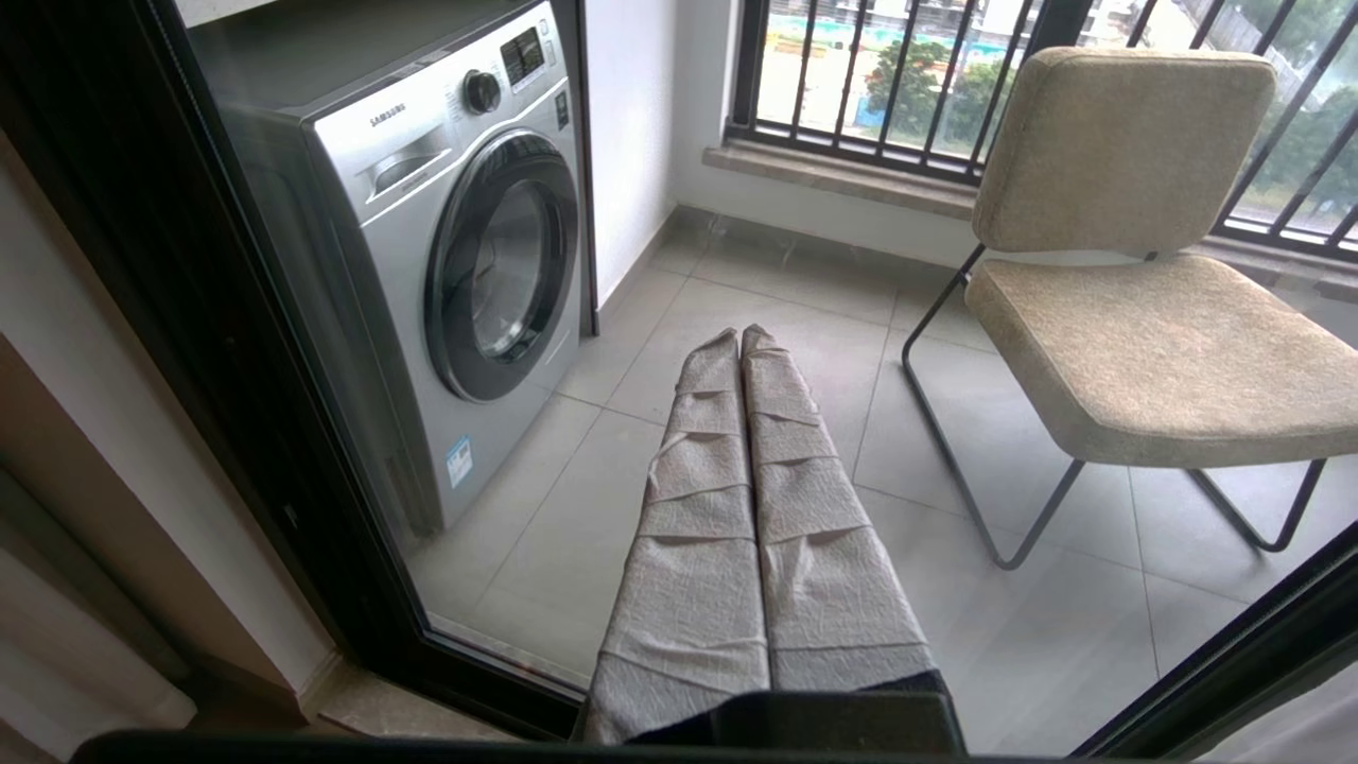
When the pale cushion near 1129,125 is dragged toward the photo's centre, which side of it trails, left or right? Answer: Right.
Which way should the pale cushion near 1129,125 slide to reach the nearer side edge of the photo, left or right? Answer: Right.
